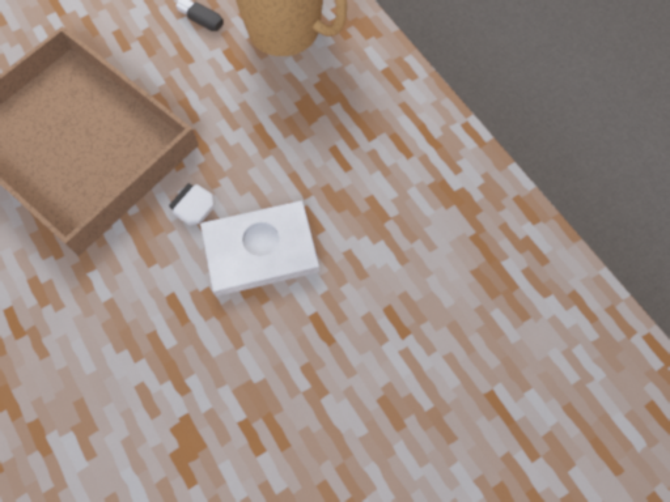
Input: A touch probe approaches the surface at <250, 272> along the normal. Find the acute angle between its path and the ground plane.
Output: 90°
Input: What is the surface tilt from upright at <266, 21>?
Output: 5°
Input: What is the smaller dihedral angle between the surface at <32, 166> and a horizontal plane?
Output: 0°
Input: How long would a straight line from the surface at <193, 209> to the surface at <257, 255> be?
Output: 7 centimetres
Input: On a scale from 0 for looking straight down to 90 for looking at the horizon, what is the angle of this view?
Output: 22°
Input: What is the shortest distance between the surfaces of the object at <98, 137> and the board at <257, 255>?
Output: 6 centimetres
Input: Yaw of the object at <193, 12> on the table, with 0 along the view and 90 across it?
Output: 56°
